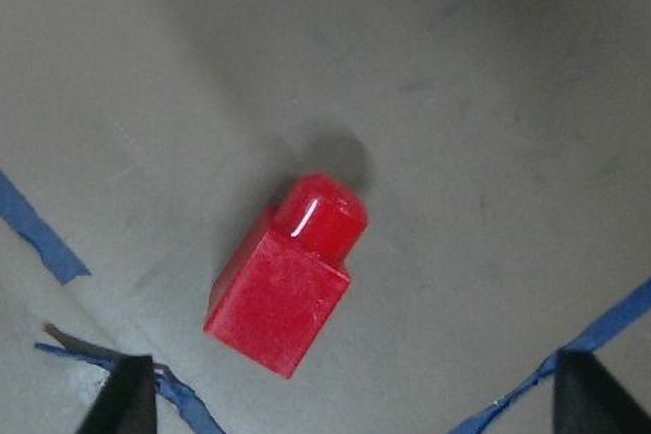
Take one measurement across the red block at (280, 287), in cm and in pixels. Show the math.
True span ≈ 5.9 cm
Opposite edges: (238, 352), (345, 187)
Apparent span = √((345 − 238)² + (352 − 187)²) = 197 px
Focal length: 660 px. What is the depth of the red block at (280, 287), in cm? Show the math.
Depth = focal length × true span ÷ apparent span = 660 × 5.9 ÷ 197 = 19.8 cm
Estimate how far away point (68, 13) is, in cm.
21.2
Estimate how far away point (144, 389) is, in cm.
13.6
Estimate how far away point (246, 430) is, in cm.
23.6
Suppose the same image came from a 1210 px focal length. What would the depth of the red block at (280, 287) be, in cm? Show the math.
Depth = focal length × true span ÷ apparent span = 1210 × 5.9 ÷ 197 = 36.2 cm
